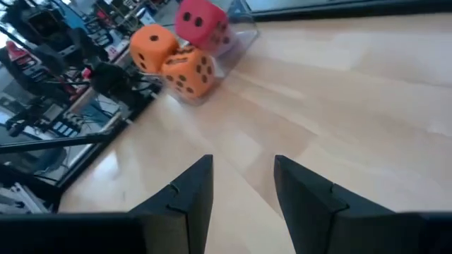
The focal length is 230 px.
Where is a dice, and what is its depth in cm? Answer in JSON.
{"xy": [154, 43], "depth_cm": 46.2}
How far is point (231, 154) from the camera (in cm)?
32.6
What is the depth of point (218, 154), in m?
0.34
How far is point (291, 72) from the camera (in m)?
0.36
